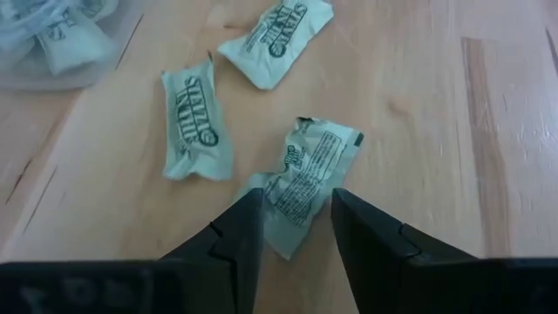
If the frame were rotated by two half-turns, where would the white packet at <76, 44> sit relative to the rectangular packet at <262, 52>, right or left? left
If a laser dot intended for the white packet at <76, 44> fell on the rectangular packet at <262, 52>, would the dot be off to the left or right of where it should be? right
